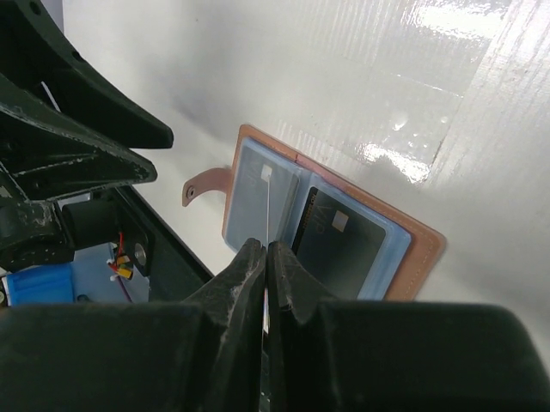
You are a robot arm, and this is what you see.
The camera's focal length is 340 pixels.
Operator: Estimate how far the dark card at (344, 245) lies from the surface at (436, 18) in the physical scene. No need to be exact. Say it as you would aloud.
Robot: Five inches.
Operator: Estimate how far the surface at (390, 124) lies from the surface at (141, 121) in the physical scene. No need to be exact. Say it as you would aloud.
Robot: Seven inches.
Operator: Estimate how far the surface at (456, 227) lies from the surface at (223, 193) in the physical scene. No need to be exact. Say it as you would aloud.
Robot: Seven inches.
